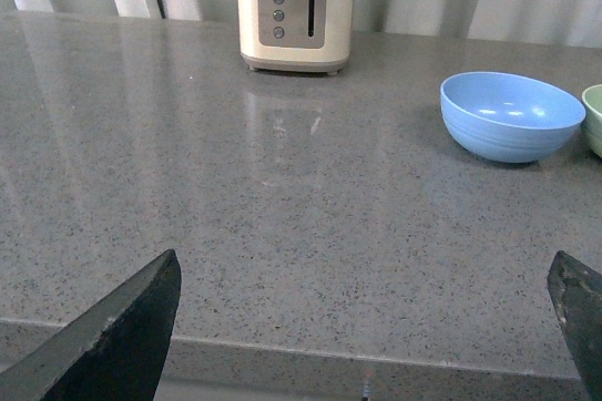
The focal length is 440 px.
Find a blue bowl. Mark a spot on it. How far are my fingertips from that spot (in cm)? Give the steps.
Where the fingertips would meet: pixel (357, 267), depth: about 10.2 cm
Blue bowl: pixel (512, 129), depth: about 37.4 cm
Ahead = object depth - fingertip depth = 37.4 - 10.2 = 27.2 cm
Right of the fingertips: about 15.5 cm
Down from the fingertips: about -5.9 cm
Straight-line distance = sqrt(ahead^2 + right^2 + down^2) = sqrt(27.2^2 + 15.5^2 + (-5.9)^2) = 31.9 cm
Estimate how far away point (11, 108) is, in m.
0.501
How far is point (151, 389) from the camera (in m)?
0.087
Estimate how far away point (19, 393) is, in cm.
6.0
